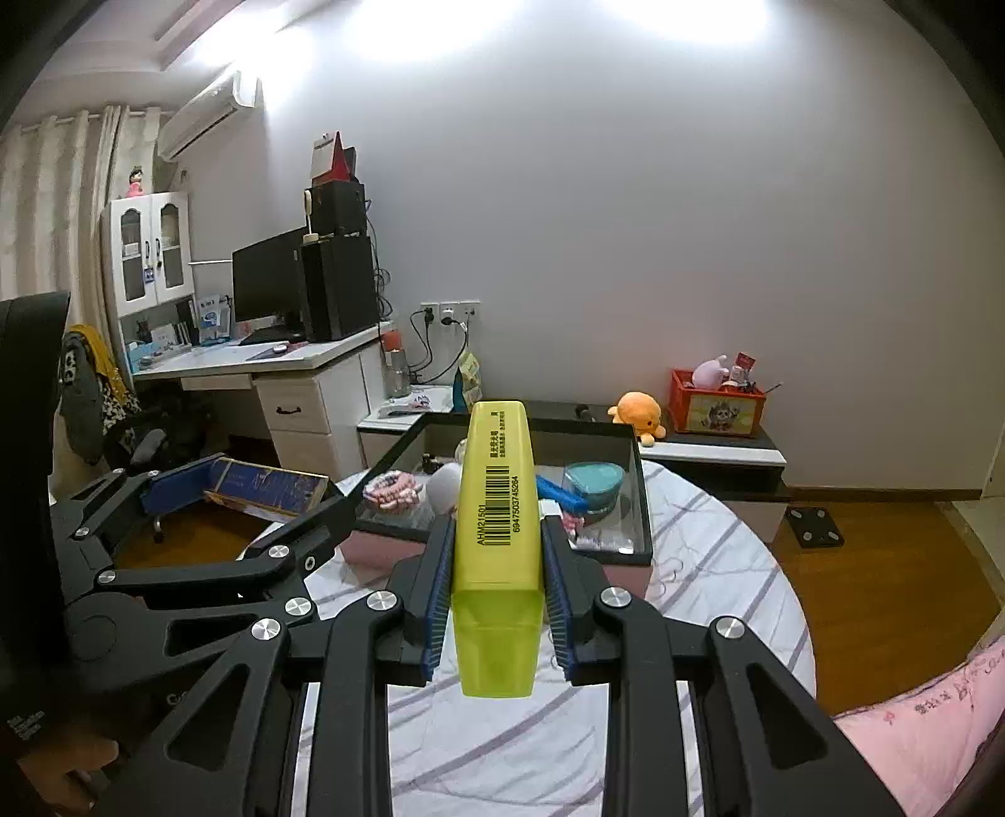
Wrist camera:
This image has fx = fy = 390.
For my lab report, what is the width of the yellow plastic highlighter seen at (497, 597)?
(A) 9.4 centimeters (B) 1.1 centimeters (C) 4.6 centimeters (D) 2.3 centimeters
(D) 2.3 centimeters

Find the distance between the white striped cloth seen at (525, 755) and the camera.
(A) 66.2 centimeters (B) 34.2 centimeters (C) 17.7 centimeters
(C) 17.7 centimeters

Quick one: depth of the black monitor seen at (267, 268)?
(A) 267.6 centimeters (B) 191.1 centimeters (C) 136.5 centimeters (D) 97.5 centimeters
(C) 136.5 centimeters

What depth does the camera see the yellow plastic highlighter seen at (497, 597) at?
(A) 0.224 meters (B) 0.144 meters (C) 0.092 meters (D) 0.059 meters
(C) 0.092 meters

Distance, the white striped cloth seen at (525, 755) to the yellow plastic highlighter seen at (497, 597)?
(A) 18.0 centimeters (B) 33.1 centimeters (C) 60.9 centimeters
(A) 18.0 centimeters

